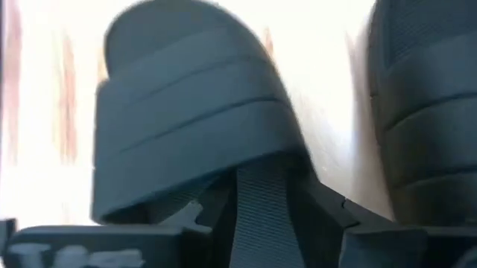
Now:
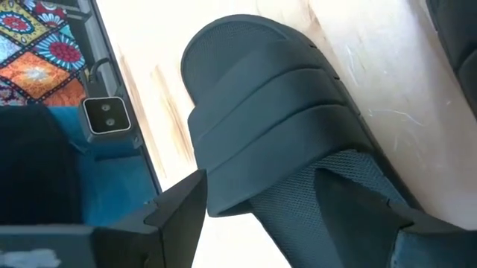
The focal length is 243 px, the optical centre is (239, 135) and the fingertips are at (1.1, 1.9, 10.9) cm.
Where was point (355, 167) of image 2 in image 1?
[274, 187]
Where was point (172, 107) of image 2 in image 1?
[68, 77]
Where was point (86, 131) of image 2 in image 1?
out of view
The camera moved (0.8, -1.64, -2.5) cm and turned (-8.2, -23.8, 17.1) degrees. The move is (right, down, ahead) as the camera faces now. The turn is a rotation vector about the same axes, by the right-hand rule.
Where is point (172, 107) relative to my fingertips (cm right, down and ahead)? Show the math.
In image 1: (68, 77)
Lens distortion: small
With the camera's turn undone = (68, 77) rotated by (8.2, 23.8, -17.1) degrees = (175, 85)
Shift in y = 85 - 107 = -22 px
Pixels from centre = 85 - 135 = -50 px
Depth = (focal length * move down - pixels from centre * move ahead) / shift = (243 * (-1.64) - (-50) * (-2.5)) / (-22) = (-398.52 - 125) / (-22) = -523.52 / (-22) = 23.8 cm
Right of the camera = (x - centre x) * depth / focal length = (172 - 239) * 23.8 / 243 = -6.6 cm
Down from the camera = (y - centre y) * depth / focal length = (107 - 135) * 23.8 / 243 = -2.7 cm
Offset = (right, down, depth) - fingertips = (-6.6, -2.7, 23.8) - (1.1, 1.9, 10.9) = (-7.7, -4.6, 12.9) cm
Between the fingers? no
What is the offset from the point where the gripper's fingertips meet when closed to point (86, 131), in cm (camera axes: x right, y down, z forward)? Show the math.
In image 1: out of view, so can't triangulate
Depth ~ 25.9 cm
Right of the camera ~ -16.5 cm
Down from the camera ~ -0.5 cm
Offset = (right, down, depth) - fingertips = (-16.5, -0.5, 25.9) - (1.1, 1.9, 10.9) = (-17.6, -2.4, 15.0) cm
Between the fingers? no
